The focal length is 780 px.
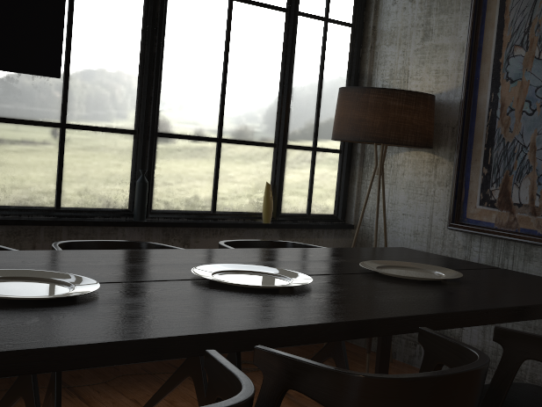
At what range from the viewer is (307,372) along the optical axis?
86.0 inches

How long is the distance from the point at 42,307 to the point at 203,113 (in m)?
3.29

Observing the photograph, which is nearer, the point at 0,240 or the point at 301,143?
the point at 0,240

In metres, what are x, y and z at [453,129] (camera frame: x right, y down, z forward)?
(1.35, -0.55, 5.72)

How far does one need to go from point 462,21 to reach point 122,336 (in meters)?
4.25

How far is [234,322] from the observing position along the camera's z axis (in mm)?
2548

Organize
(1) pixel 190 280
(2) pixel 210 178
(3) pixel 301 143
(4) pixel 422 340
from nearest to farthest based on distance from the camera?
(4) pixel 422 340, (1) pixel 190 280, (2) pixel 210 178, (3) pixel 301 143

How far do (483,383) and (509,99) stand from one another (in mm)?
3299

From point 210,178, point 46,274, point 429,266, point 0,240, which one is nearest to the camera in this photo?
point 46,274

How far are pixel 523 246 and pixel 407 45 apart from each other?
1905 mm

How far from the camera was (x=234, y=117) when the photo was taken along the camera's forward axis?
5822 mm

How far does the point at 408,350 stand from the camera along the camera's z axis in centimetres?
601

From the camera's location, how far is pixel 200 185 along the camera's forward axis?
5713 millimetres

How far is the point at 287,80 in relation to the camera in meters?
6.03

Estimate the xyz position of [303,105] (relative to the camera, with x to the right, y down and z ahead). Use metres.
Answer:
(0.26, -0.78, 6.19)

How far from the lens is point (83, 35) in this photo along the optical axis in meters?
5.08

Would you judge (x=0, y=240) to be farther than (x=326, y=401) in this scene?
Yes

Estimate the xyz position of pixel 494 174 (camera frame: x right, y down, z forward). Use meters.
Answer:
(1.54, -0.20, 5.34)

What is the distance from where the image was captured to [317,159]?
6.34 m

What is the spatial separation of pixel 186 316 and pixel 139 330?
0.27 m

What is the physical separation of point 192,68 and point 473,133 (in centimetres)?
205

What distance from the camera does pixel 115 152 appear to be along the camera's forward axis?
5292mm

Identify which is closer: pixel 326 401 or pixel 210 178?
pixel 326 401
